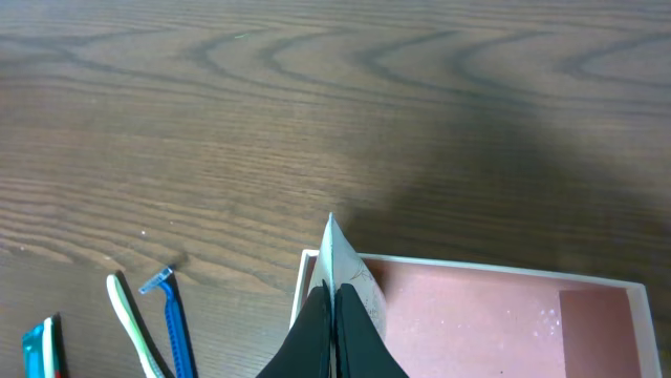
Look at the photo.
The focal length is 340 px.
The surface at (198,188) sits 33.9 cm from the camera.
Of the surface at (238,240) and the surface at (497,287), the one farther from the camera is the surface at (238,240).
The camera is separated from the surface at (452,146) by 31.6 cm.
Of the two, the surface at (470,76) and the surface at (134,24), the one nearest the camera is the surface at (470,76).
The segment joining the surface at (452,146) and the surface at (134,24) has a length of 41.1 cm.
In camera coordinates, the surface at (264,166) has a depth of 33.7 cm.
